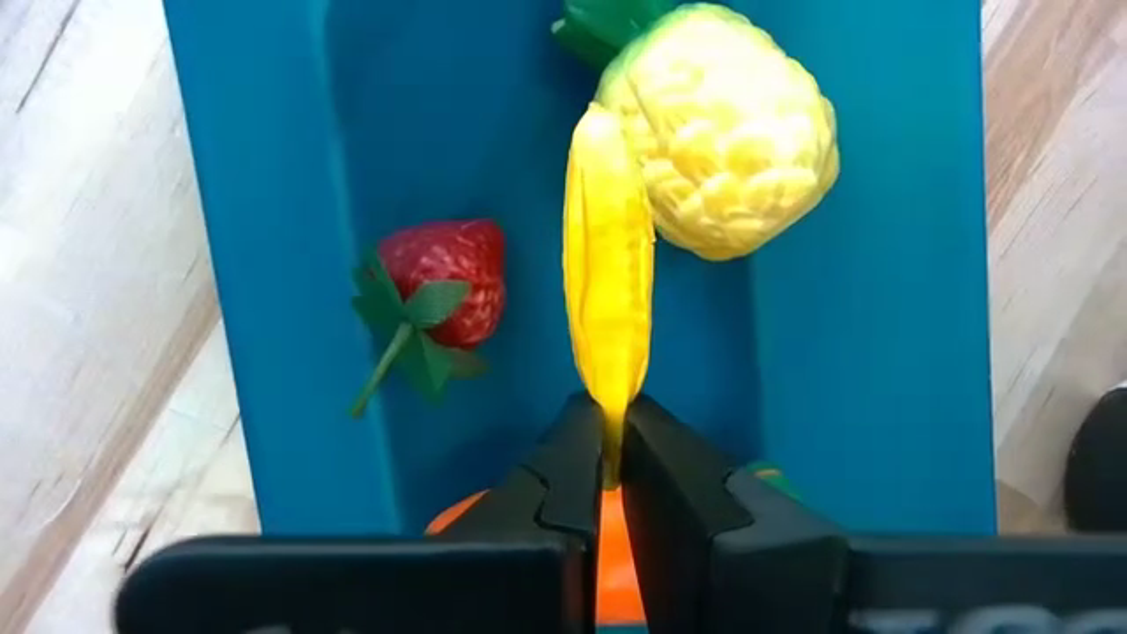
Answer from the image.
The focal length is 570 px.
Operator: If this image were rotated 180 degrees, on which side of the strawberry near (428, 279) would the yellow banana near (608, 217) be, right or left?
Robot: Left.
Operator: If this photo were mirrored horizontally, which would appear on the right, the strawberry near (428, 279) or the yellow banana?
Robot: The strawberry.
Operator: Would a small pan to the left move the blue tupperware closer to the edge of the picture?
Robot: No.
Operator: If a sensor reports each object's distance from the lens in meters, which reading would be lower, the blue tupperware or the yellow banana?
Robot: The yellow banana.
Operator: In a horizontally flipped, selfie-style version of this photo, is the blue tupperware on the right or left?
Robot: Right.
